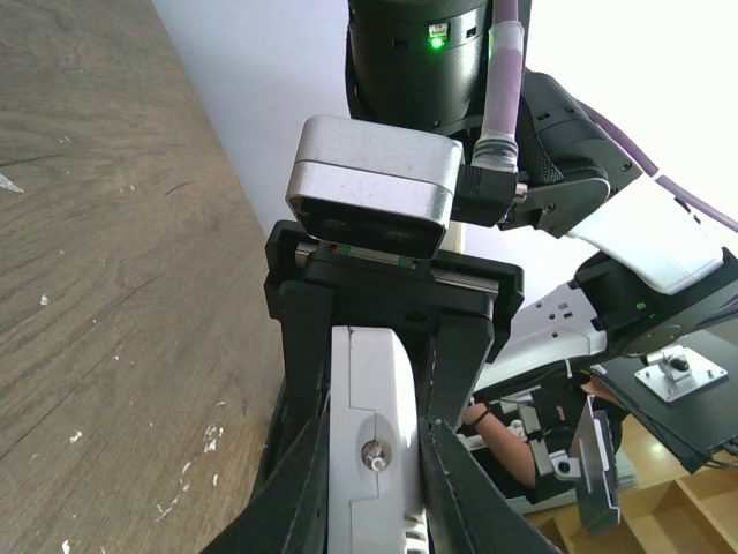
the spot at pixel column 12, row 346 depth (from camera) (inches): 8.8
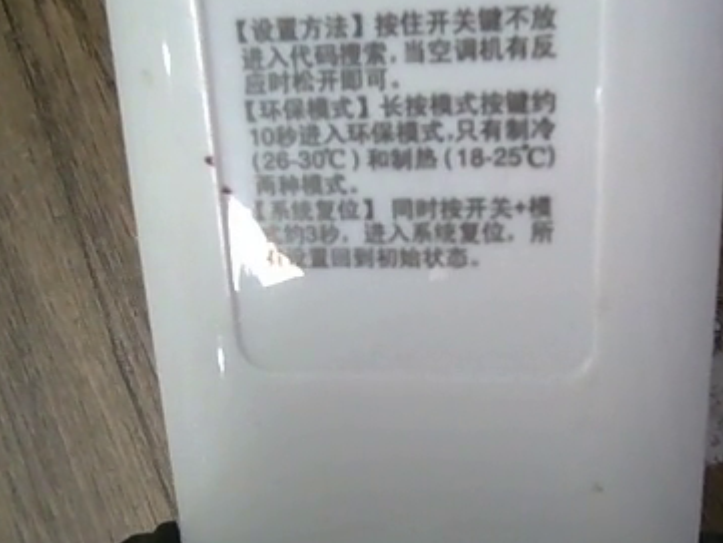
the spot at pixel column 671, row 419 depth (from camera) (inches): 2.7
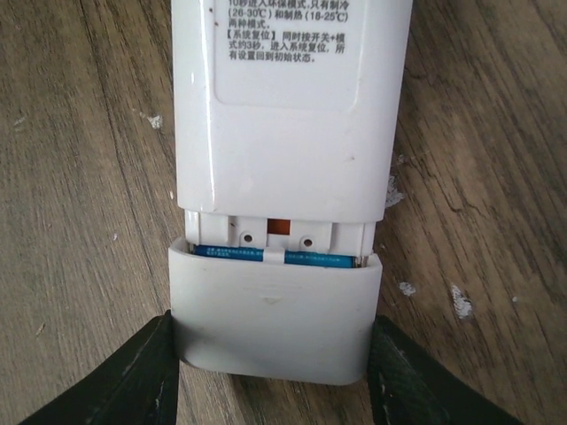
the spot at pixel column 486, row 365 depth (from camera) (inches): 4.1
